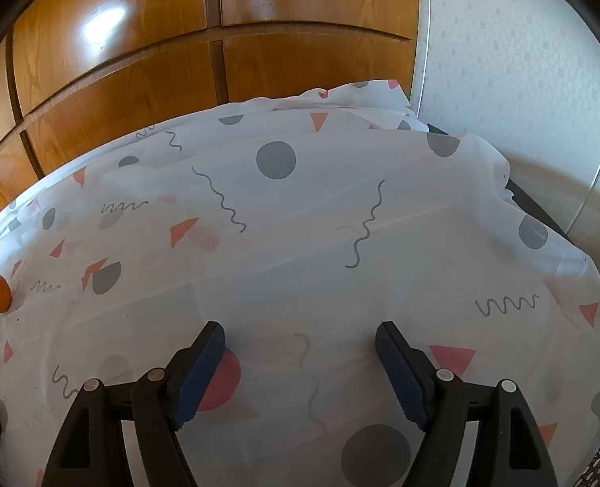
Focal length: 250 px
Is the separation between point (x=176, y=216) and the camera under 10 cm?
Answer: No
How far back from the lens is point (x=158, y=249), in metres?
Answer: Roughly 0.156 m
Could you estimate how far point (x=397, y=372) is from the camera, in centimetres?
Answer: Roughly 8.0 cm
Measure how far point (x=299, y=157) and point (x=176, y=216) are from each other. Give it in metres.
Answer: Roughly 0.110 m
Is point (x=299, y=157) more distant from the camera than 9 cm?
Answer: Yes
